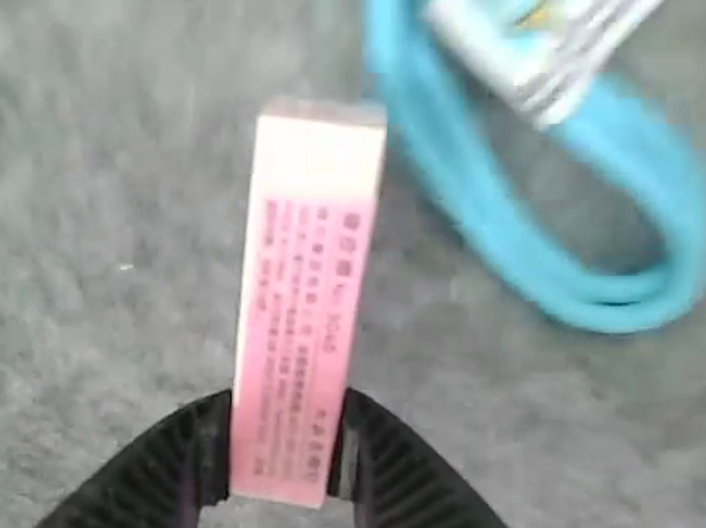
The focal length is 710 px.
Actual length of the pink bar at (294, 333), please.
Somewhere around 6.9 cm.
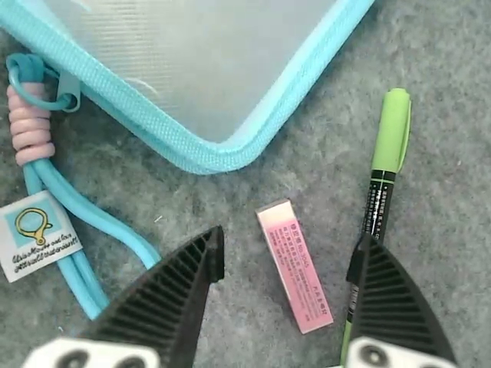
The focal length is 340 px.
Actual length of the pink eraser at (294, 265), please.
Somewhere around 6.0 cm.
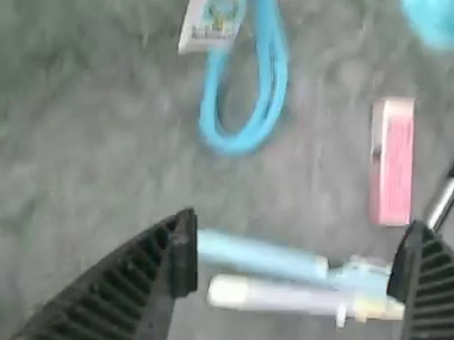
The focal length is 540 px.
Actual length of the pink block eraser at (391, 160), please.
Somewhere around 6.3 cm.
